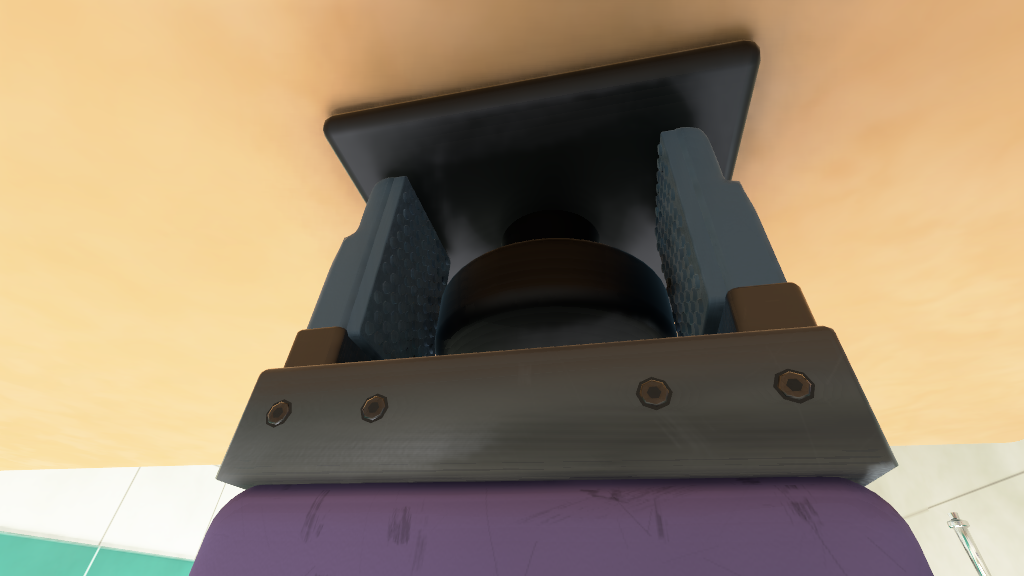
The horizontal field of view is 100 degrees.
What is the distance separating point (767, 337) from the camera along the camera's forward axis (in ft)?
0.204

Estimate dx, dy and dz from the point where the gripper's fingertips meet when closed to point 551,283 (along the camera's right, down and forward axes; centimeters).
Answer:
(0.1, 2.3, -3.4)

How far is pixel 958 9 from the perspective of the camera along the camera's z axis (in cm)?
9.4

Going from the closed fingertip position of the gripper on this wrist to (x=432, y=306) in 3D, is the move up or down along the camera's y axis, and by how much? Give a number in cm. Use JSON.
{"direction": "down", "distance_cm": 3.0}

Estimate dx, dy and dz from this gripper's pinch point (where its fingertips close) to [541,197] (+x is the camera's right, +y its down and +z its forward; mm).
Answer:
(1, -3, 0)

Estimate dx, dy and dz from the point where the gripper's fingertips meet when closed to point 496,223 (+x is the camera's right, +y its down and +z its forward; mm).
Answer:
(-13, 4, 10)

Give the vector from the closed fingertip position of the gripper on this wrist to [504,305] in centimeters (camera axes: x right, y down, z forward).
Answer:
(-0.9, 2.8, -3.2)

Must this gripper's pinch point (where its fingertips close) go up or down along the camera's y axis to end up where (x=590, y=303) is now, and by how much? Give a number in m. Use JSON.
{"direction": "down", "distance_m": 0.027}

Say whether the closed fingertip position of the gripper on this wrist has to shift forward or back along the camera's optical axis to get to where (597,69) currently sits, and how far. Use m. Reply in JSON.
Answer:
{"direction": "back", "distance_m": 0.026}

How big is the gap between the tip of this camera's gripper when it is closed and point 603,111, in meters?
0.033

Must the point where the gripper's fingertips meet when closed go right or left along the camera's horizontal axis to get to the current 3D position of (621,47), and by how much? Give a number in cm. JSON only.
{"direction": "right", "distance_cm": 1.8}

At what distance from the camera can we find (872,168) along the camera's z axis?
5.00 inches

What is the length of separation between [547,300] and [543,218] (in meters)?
0.044

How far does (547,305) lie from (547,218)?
4.4cm

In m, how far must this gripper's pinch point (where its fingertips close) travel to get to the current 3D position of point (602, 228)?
0.024

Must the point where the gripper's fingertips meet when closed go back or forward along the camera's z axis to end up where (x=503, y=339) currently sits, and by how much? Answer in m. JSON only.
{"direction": "back", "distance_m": 0.021}

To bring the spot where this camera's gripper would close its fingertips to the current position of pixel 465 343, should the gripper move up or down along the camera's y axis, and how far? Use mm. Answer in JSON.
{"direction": "down", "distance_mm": 38}

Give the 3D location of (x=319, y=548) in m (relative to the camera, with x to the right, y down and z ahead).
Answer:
(-0.026, 0.035, 0.058)

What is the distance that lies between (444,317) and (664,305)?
54 millimetres

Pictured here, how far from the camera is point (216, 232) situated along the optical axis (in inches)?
6.21
